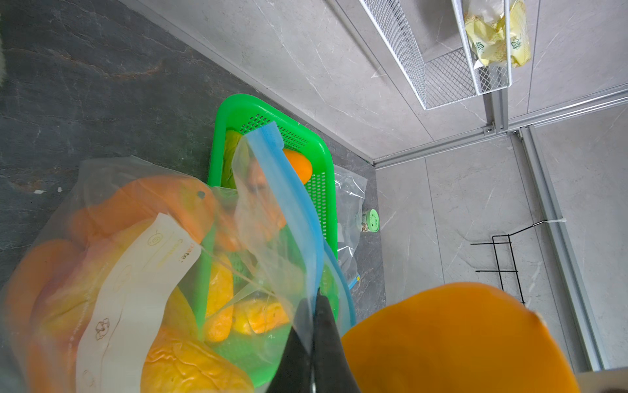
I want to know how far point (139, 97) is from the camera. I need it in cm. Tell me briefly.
Estimated at 32 cm.
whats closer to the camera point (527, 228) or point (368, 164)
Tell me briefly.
It looks like point (527, 228) is nearer.
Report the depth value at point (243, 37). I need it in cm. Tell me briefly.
I'd say 42 cm.
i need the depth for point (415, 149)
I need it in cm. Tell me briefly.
Looks like 86 cm.
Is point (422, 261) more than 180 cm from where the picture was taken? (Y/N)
N
